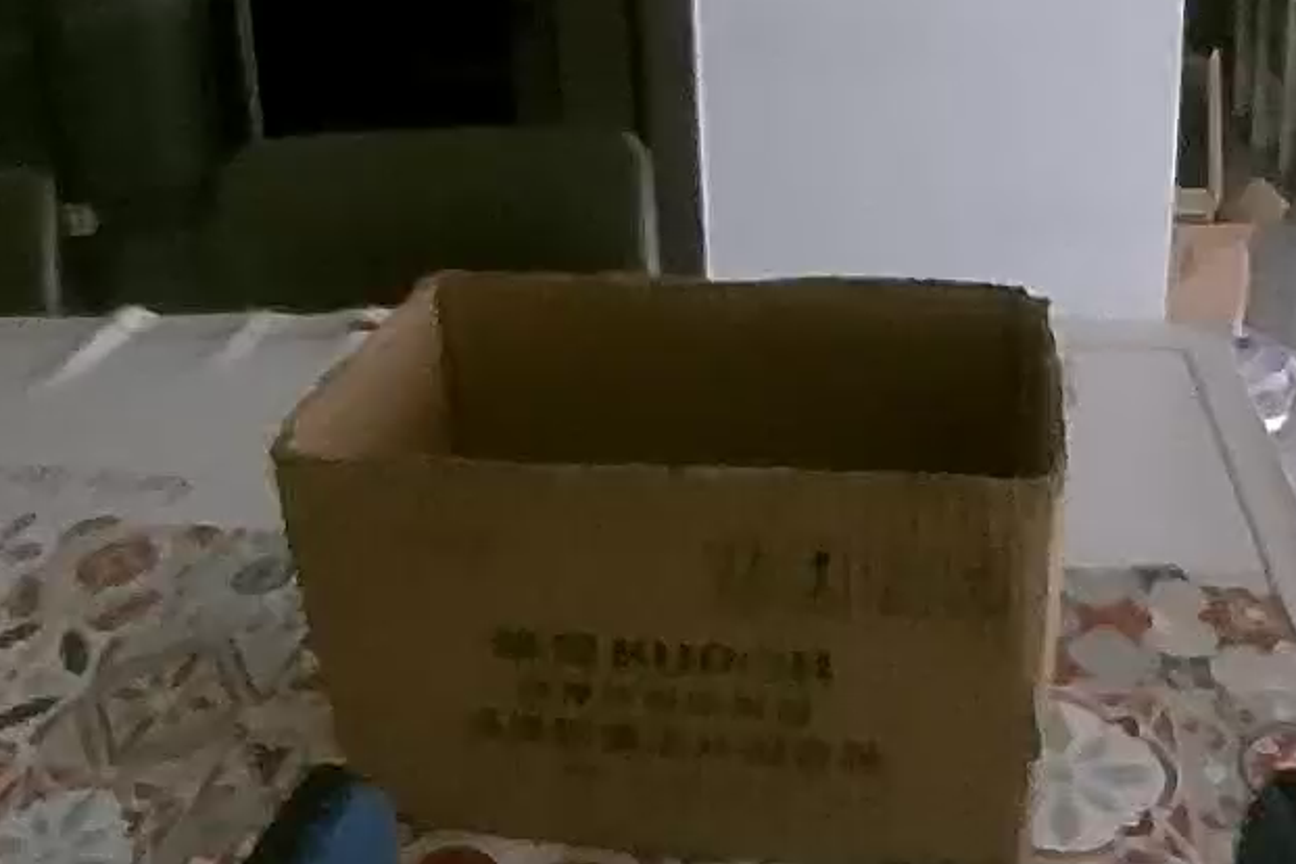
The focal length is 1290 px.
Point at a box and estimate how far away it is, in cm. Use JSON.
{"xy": [675, 570], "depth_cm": 35.4}
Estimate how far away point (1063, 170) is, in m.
1.559
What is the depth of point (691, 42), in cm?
152.1
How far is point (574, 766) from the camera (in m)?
0.396
